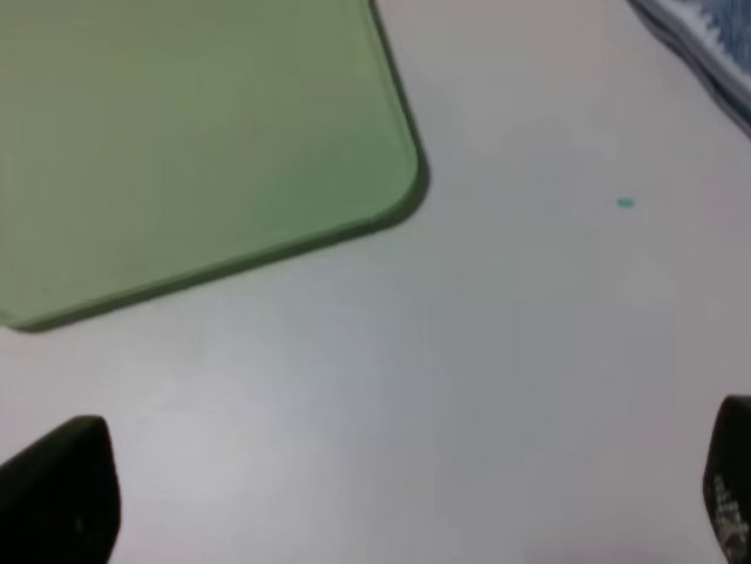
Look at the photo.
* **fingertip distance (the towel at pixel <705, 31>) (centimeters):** 35.6
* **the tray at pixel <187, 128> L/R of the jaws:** left
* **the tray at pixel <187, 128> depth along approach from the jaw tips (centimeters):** 31.3
